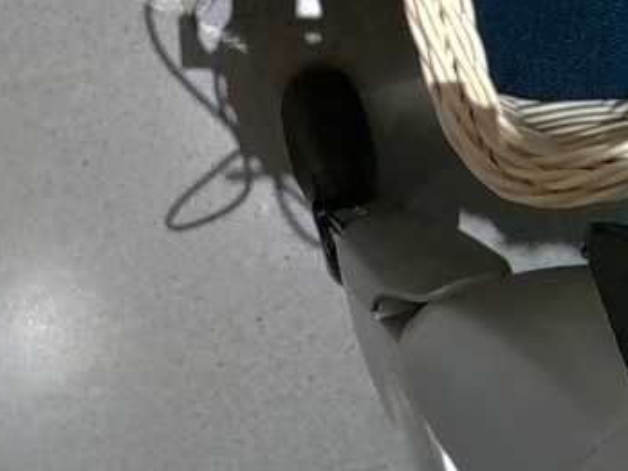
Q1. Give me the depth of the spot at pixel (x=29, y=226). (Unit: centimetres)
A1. I'd say 61.6 centimetres.

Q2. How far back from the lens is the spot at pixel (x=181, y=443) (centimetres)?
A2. Around 67.4 centimetres.

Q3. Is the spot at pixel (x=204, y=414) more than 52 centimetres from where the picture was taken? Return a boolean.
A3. True

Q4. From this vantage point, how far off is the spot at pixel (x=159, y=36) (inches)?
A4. Estimated at 22.2 inches.

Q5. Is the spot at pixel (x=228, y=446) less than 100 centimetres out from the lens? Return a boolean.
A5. True

